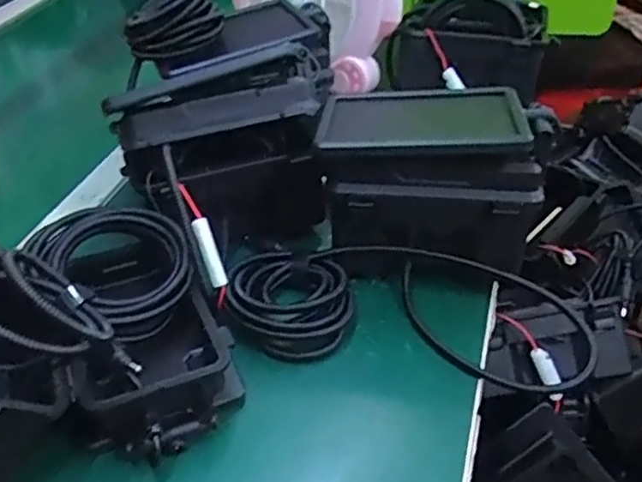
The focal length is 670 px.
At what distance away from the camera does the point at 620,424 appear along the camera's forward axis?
73.8 cm

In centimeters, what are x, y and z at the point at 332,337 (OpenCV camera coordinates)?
(0.9, 7.7, 53.2)

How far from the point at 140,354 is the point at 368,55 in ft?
1.628

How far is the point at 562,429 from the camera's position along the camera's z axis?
25.04 inches

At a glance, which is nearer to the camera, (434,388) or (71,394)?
(71,394)

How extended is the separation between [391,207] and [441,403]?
0.156 m

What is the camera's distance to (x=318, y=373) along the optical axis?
51.8 centimetres

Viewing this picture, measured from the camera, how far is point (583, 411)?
0.716 m

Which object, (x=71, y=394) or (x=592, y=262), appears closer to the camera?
(x=71, y=394)

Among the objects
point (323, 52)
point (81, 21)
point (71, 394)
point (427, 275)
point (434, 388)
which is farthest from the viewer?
point (81, 21)

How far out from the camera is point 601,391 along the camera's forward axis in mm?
718

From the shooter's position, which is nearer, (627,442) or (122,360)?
(122,360)

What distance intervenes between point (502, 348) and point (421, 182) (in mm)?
219

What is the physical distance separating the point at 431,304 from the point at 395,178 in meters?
0.127

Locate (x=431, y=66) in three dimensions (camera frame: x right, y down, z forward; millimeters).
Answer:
(129, -204, 785)

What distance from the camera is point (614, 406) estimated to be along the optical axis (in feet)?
2.388

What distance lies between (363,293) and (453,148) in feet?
0.498

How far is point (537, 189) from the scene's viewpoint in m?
0.520

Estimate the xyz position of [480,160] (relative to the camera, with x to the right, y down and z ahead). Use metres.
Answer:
(0.120, -0.060, 0.507)

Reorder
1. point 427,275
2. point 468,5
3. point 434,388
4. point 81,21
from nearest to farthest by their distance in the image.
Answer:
point 434,388 < point 427,275 < point 468,5 < point 81,21

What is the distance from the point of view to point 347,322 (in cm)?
54.1

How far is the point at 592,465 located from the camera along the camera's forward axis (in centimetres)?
63.2

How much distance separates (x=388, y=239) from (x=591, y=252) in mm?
426
